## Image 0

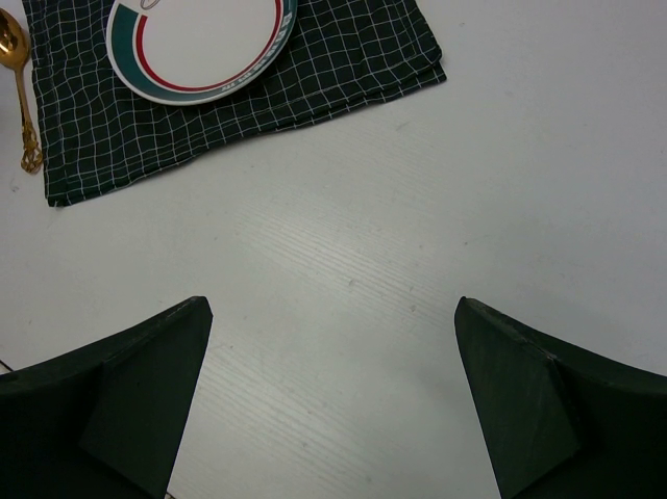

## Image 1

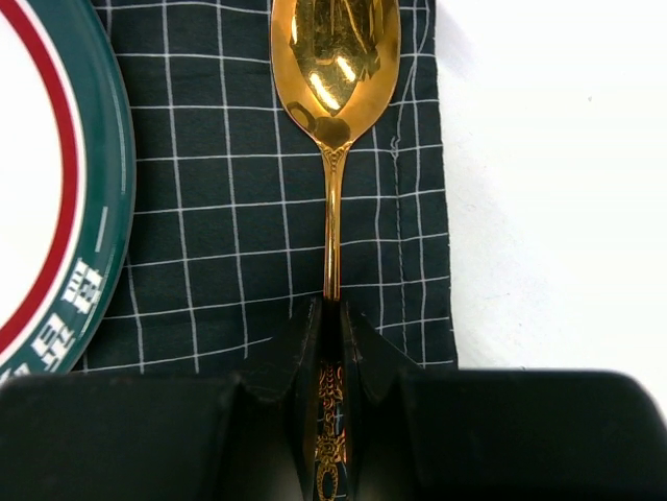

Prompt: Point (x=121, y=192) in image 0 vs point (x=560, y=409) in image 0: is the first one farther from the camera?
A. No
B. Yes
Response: B

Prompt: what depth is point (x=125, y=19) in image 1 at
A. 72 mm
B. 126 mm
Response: B

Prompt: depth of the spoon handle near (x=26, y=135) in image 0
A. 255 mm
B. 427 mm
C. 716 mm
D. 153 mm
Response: B

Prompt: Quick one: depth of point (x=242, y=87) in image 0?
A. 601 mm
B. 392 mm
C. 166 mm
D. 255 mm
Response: B

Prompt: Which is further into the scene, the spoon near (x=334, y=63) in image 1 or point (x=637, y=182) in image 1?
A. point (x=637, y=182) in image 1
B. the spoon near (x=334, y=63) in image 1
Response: A

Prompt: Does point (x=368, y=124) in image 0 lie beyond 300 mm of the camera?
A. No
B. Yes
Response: B

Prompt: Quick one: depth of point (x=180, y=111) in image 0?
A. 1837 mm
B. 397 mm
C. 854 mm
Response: B

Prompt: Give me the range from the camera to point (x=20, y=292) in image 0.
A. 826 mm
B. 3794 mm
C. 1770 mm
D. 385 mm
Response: D

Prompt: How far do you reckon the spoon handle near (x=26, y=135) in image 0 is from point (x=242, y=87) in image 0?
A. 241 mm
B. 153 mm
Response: A

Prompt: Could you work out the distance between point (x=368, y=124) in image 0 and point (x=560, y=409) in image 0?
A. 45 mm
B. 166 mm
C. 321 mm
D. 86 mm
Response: C

